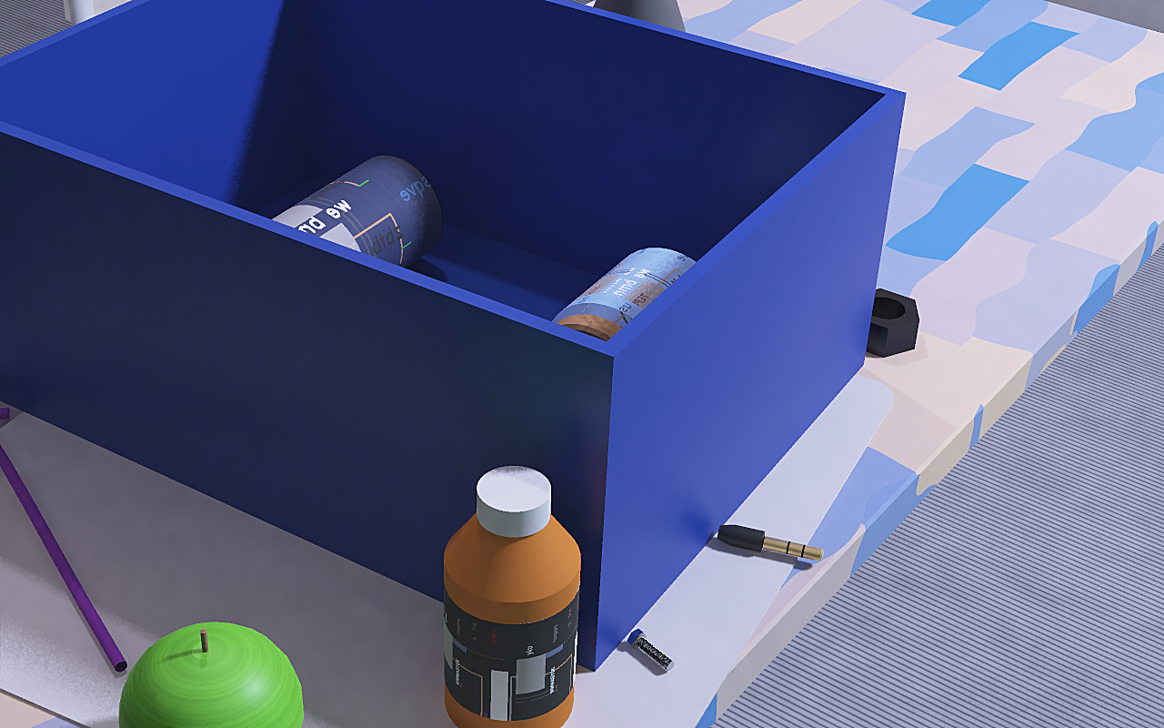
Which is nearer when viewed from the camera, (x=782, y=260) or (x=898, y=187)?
(x=782, y=260)

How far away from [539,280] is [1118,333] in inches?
73.19

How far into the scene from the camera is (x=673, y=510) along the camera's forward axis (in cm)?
80.6

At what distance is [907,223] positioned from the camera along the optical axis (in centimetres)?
114.5

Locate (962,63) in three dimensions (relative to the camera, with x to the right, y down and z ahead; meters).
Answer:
(0.297, -0.234, 1.363)

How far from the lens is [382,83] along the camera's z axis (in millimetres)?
1084

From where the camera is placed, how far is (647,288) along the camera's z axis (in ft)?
2.98

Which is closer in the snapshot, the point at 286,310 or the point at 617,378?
the point at 617,378

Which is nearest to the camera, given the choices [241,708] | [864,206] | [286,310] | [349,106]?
[241,708]

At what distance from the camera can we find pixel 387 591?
0.82 meters

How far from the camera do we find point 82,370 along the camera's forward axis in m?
0.89

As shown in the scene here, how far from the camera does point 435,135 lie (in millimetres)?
1081

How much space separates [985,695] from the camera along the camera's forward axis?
6.683ft

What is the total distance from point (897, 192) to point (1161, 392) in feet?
5.07

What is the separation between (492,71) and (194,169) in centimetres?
18.8

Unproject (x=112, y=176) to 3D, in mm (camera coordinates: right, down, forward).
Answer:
(-215, -86, 801)

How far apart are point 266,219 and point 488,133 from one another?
1.014ft
